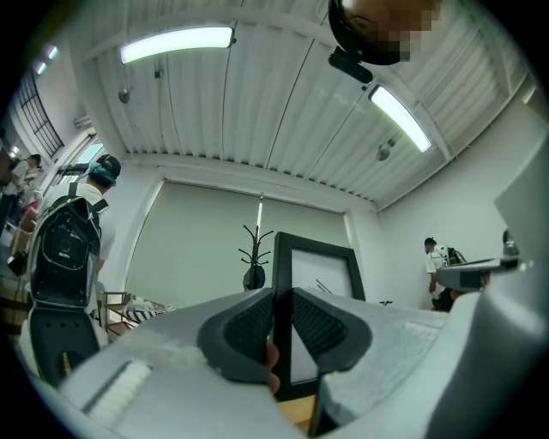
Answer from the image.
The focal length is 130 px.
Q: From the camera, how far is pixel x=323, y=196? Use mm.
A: 2310mm from the camera.
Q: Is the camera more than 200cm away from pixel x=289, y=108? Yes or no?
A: No
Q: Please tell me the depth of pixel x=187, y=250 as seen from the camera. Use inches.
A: The depth is 57.9in.
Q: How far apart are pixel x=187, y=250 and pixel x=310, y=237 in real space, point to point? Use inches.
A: Best guess: 71.7in.
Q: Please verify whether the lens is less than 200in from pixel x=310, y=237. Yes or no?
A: Yes
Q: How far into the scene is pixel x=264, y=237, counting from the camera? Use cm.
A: About 187.9cm.
